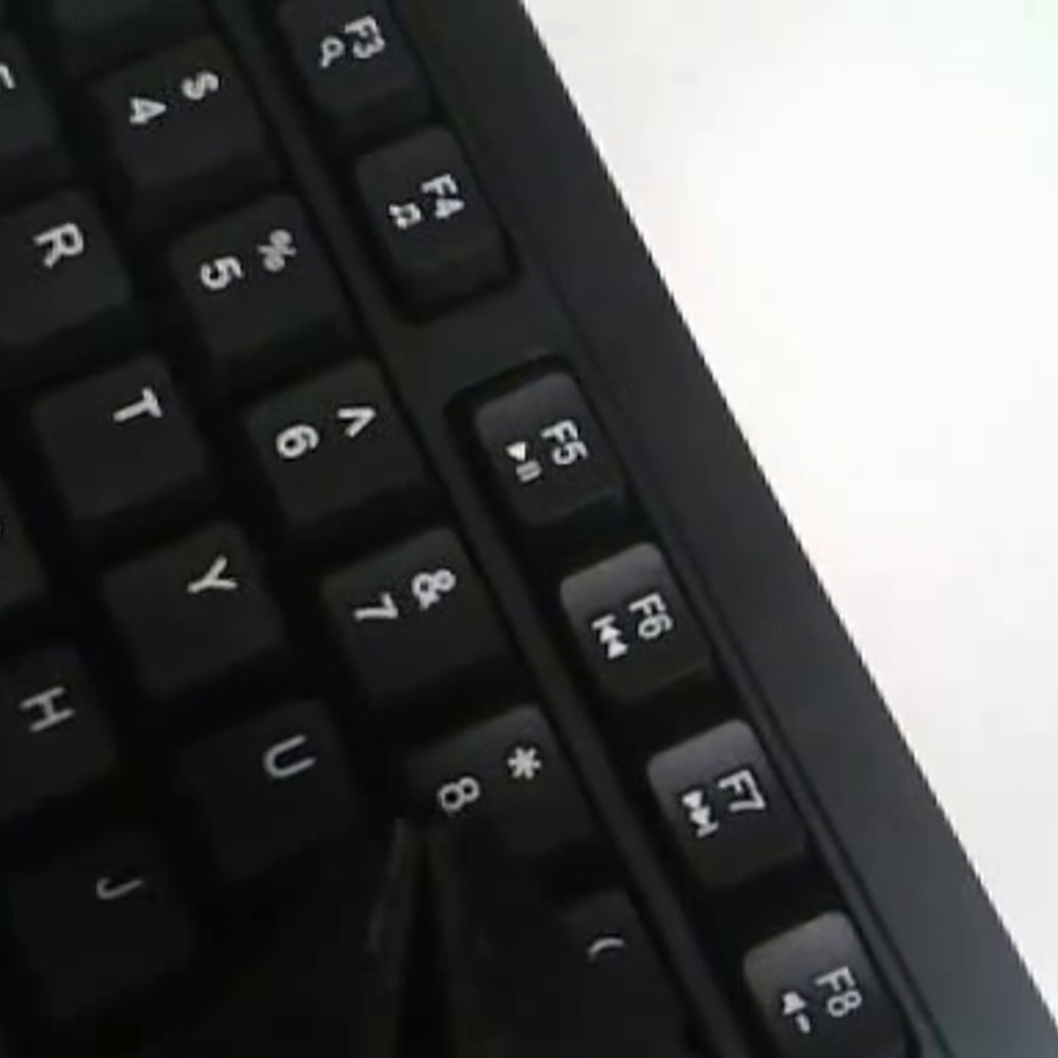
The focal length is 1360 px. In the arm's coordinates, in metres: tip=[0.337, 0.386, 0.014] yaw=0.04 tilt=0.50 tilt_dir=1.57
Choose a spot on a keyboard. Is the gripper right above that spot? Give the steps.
Keyboard: at (120, 484)
Going straight down, the gripper lands at: (420, 985)
Offset right in the image ≈ -0.029 m
Offset up in the image ≈ 0.046 m
Image right, in the arm's axes = (cos(yaw), sin(yaw)) = (cos(0.04), sin(0.04)) = (0.999, 0.040)
Image up, in the arm's axes = (-sin(yaw), cos(yaw)) = (-0.040, 0.999)
Move = offset right * image right + offset up * image up = -0.029 * (0.999, 0.040) + 0.046 * (-0.040, 0.999) = (-0.031, 0.045) m
Target = tip + move = (0.337, 0.386) + (-0.031, 0.045) = (0.306, 0.431) m
Distance to move = sqrt((-0.031)^2 + 0.045^2) = 0.055 m
Lined up (within 0.02 m)? 0.055 >= 0.02, so no
